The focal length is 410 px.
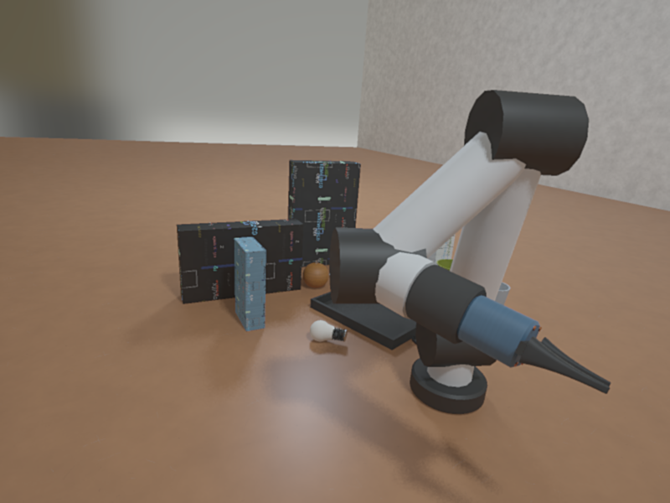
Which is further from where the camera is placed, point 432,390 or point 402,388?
point 402,388

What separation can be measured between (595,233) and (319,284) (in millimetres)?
1460

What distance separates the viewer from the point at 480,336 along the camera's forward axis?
0.401 m

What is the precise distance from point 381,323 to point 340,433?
34.8cm

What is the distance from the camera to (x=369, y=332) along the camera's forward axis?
0.844 meters

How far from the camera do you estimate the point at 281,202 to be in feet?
6.701

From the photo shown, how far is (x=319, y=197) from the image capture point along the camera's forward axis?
3.804ft

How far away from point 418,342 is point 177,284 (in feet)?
2.124

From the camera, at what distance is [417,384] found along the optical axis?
669 mm

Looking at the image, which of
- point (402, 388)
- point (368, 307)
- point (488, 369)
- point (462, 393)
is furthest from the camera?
point (368, 307)

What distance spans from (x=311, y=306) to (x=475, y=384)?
420 millimetres

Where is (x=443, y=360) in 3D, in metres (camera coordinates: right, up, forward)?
(0.166, -0.167, 0.626)

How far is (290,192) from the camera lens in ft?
3.803

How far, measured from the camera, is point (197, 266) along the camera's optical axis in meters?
0.925

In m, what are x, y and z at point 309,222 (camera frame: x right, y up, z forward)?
(-0.073, 0.083, 1.173)

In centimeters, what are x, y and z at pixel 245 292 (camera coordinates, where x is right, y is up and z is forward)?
(-17.8, -8.3, 81.6)

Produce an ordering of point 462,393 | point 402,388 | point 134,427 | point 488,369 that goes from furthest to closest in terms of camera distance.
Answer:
point 488,369, point 402,388, point 462,393, point 134,427

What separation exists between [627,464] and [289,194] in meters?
0.927

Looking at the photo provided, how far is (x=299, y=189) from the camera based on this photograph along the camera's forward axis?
1.130 metres

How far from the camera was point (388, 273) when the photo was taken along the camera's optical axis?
1.518 ft

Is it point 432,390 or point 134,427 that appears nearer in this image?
point 134,427

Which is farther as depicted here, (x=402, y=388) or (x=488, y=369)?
(x=488, y=369)

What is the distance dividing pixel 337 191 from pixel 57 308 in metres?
0.736
